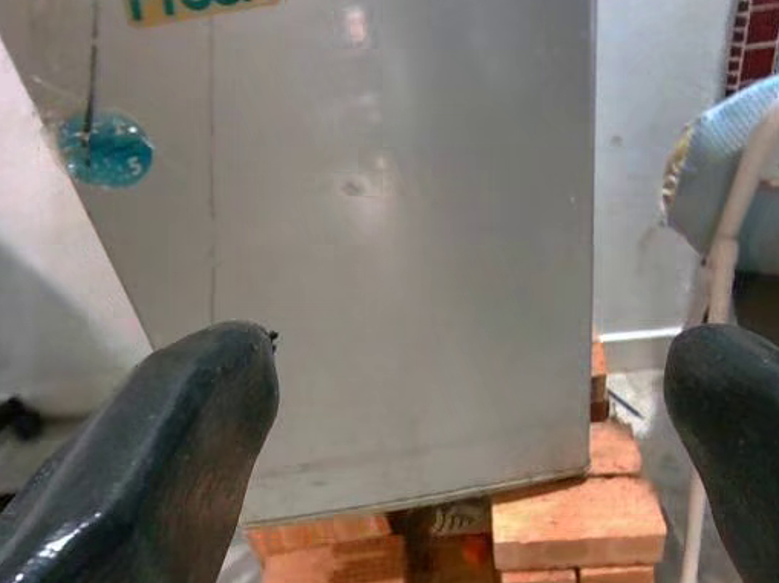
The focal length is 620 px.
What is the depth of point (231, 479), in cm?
8.3
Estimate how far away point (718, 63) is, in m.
0.87
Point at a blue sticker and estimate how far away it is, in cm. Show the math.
Location: (106, 150)
Endpoints: (60, 150), (152, 150)
Span in pixels = 152 - 60 = 92 px
Real span ~ 7.0 cm
Distance from the camera = focal length * real span / span in pixels = 620 * 7.0 / 92 = 47.2 cm
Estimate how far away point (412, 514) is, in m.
0.94
